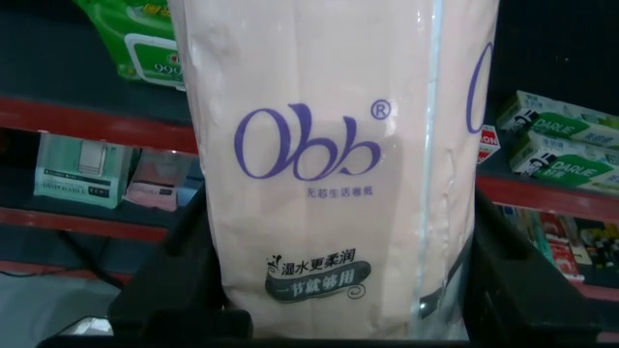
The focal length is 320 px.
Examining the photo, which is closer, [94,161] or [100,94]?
[100,94]

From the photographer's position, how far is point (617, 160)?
0.409m

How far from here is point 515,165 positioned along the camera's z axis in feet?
1.412

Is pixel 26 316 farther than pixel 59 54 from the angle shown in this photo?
Yes

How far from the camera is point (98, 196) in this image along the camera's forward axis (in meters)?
0.715

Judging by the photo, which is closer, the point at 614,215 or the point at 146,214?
the point at 614,215

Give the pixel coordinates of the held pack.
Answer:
[329,145]

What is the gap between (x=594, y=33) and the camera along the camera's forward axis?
0.577m

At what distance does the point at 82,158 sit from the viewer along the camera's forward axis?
0.699 metres

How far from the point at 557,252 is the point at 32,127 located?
1.138 m

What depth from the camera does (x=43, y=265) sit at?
974mm

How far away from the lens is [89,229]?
732 mm

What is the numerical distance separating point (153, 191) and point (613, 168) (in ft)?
2.701

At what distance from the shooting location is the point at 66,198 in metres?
0.714

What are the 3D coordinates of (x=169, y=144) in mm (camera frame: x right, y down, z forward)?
(-171, -37, 400)

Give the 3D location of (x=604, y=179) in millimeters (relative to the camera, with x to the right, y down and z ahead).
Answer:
(399, 7, 422)

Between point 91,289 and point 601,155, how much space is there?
4.264 feet

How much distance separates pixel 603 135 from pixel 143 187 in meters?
0.863
